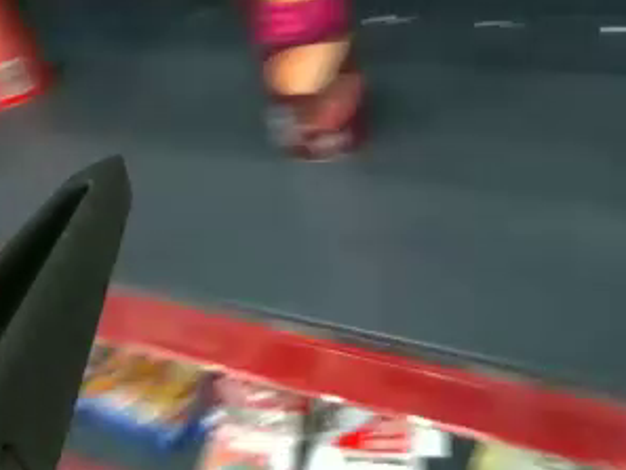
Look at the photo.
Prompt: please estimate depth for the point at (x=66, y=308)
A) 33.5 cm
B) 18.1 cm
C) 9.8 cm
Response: C

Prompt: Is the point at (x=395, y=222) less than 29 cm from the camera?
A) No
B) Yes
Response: A

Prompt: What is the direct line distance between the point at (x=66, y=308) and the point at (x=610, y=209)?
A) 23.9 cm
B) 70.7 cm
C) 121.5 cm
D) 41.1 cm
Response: D

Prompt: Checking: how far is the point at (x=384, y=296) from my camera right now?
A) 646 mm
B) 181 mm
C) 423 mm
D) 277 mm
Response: C

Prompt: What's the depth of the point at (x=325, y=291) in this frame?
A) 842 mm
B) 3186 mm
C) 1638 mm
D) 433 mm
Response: D

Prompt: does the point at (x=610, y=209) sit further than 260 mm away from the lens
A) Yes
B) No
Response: A

